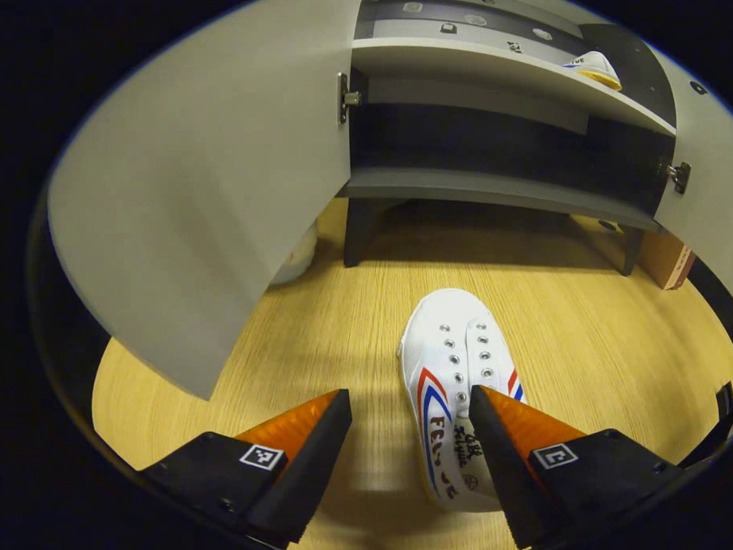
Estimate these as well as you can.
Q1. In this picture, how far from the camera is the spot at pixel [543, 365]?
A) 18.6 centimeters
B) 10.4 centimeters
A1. A

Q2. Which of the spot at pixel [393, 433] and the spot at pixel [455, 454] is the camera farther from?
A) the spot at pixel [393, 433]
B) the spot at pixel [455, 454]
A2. A

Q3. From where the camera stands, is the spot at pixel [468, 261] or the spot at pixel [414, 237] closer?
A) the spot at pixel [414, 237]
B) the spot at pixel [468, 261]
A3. B

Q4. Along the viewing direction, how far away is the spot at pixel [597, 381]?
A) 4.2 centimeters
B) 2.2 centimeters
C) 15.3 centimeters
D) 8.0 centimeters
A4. C

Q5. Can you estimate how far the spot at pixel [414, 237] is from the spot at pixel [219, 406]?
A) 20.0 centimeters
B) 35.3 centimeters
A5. B

